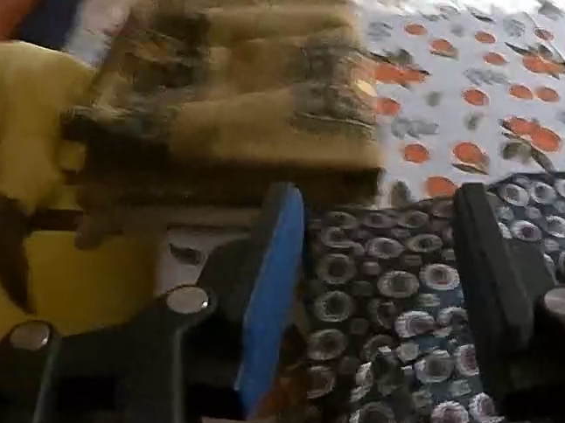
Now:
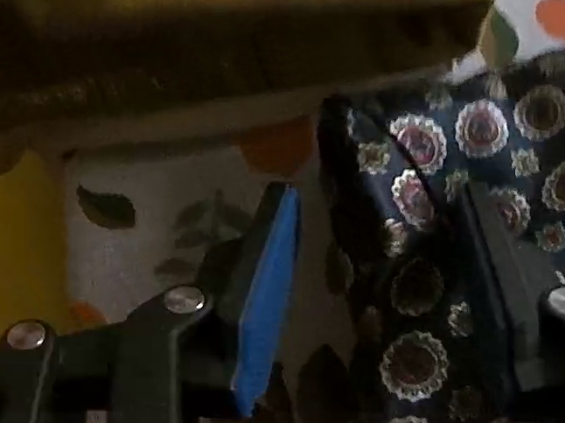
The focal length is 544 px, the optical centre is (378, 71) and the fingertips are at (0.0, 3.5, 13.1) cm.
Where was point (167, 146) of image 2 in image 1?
[223, 228]
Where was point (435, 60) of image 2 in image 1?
[361, 198]
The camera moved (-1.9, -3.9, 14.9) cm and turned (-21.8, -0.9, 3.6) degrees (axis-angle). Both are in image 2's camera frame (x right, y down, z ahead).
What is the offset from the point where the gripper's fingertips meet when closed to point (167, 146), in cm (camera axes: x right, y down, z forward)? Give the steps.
Same point in image 1: (223, 228)
Lens distortion: too large to triangulate
Estimated depth ≈ 14.5 cm
Right of the camera ≈ -6.0 cm
Down from the camera ≈ 2.1 cm
From the fingertips = (right, down, depth) - fingertips = (-6.0, 2.1, 14.5) - (0.0, 3.5, 13.1) = (-6.0, -1.4, 1.4) cm
Between the fingers? no
